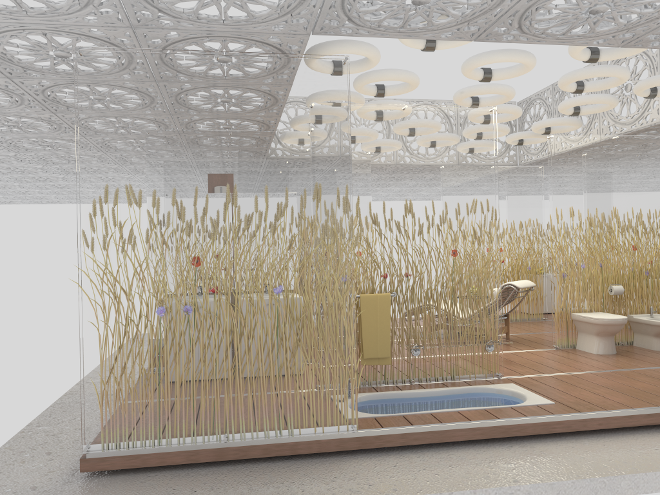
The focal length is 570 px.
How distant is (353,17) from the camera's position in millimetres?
3776

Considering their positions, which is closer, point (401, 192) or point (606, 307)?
point (401, 192)

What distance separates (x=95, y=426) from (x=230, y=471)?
0.91 metres

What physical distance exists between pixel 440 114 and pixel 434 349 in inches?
86.7

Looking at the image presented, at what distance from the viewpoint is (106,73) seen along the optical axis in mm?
3685

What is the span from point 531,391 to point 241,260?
285 cm

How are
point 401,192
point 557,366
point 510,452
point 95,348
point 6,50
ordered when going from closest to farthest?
point 95,348 → point 510,452 → point 6,50 → point 401,192 → point 557,366

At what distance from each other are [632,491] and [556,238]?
3850mm

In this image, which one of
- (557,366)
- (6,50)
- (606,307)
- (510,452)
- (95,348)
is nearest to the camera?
(95,348)

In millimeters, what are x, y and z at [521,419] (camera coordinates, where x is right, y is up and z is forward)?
(1392, -1252, 4165)

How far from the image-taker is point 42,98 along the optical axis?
5.52m

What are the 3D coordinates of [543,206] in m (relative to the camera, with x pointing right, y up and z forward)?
(3.58, 0.69, 9.61)

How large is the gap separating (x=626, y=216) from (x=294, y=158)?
16.6 feet

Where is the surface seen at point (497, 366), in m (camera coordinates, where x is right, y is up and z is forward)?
(1.60, -1.13, 5.45)

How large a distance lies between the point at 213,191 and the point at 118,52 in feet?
3.52

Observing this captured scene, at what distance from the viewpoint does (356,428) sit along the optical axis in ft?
12.9

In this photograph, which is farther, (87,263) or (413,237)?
(413,237)

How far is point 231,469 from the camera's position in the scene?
3.77 meters

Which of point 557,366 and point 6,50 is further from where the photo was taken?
point 557,366

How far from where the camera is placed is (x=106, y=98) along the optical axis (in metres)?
3.68

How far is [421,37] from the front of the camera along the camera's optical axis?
163 inches

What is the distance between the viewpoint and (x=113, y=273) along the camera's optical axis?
3680 mm

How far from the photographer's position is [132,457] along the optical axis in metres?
3.71
